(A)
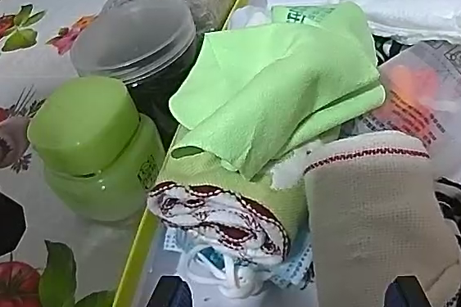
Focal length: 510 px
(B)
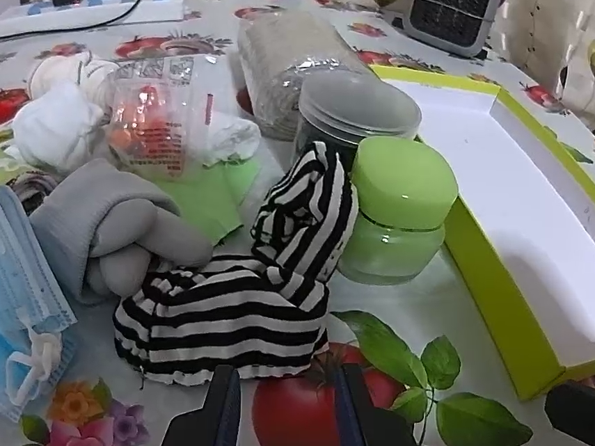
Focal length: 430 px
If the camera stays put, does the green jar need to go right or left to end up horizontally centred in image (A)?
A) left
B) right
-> B) right
